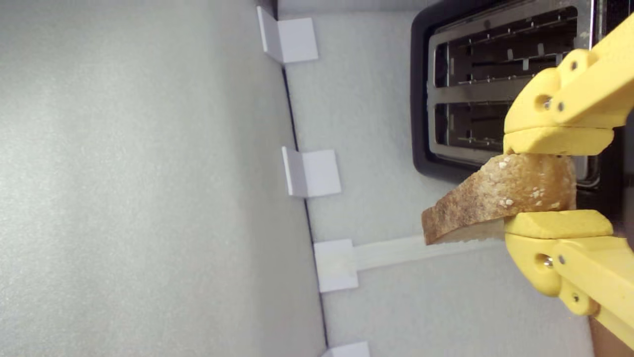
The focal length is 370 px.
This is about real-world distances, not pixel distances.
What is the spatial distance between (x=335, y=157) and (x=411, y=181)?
13.5 centimetres

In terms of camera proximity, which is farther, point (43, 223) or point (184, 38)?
point (184, 38)

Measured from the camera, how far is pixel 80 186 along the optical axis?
12.16 inches

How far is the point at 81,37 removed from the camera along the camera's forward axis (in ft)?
1.159

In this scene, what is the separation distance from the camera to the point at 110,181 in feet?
1.077

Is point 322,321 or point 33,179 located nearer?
point 33,179

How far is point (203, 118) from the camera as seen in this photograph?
431 millimetres

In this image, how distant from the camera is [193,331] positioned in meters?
0.344

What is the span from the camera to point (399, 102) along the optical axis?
63.3 cm

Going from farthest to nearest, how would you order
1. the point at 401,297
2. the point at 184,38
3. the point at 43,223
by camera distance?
1. the point at 401,297
2. the point at 184,38
3. the point at 43,223

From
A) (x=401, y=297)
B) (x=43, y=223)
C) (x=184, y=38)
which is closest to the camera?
(x=43, y=223)

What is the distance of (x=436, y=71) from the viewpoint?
482 millimetres

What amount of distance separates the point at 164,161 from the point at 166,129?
0.125 ft

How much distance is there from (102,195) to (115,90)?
110 mm

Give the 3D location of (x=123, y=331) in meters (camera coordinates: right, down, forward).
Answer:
(-0.146, 0.117, 0.297)

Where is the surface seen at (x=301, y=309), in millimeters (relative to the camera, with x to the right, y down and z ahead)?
(-4, 164, 488)

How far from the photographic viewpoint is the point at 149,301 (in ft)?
1.053

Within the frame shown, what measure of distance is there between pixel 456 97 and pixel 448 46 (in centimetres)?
7.6

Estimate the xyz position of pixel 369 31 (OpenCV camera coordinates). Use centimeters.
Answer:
(11.2, -26.9, 64.2)

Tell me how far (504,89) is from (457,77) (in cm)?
12.2

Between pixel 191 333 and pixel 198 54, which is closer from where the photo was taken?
pixel 191 333

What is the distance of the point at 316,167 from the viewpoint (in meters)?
0.585

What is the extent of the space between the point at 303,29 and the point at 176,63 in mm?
270
